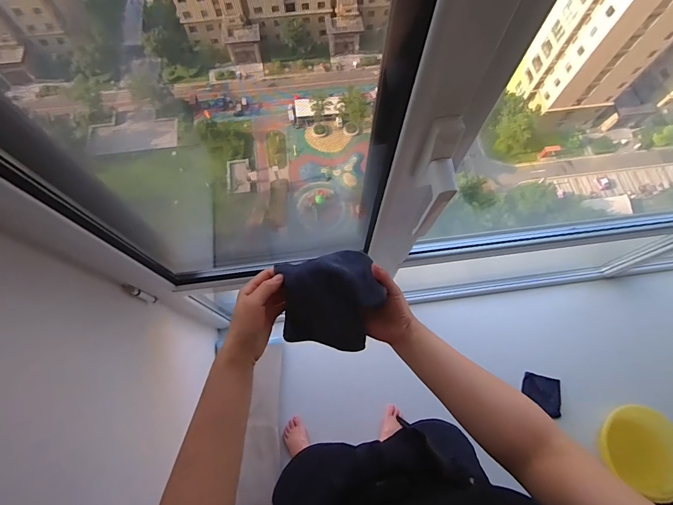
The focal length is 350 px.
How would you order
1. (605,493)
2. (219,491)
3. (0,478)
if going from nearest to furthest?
(605,493) → (219,491) → (0,478)

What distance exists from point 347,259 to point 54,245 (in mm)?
482

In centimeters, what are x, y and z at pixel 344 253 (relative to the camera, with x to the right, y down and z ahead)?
(1.1, 0.1, 50.6)

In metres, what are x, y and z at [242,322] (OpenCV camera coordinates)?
(-0.112, 0.084, 0.422)

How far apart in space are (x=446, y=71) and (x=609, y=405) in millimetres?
2177

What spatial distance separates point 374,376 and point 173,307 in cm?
78.8

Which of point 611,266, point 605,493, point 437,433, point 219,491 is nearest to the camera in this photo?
point 605,493

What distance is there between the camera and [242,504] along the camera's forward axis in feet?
3.902

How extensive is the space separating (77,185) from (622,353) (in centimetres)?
227.5

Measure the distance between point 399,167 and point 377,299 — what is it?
182 mm

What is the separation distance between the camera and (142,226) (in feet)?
2.307

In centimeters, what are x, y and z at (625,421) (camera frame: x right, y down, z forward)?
(95.2, 55.7, 116.7)

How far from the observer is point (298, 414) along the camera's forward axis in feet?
4.402

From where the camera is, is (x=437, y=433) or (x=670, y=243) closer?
(x=437, y=433)

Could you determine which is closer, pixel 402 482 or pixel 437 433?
pixel 402 482

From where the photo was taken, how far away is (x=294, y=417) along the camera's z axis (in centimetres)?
130.6

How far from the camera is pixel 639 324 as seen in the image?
169.0cm

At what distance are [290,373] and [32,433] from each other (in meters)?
0.921

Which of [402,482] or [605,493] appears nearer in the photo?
[605,493]

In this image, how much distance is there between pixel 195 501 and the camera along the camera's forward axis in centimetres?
35.6

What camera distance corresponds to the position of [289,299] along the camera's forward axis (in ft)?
1.547

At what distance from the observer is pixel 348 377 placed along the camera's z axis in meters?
1.388

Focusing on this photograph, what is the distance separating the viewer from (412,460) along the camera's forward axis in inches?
19.02
